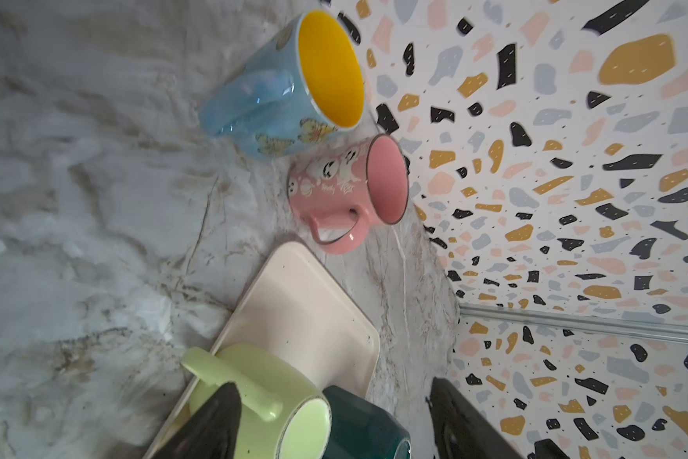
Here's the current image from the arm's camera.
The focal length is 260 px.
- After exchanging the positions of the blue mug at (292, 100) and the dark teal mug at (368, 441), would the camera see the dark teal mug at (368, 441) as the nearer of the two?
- yes
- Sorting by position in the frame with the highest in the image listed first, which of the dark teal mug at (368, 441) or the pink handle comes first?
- the pink handle
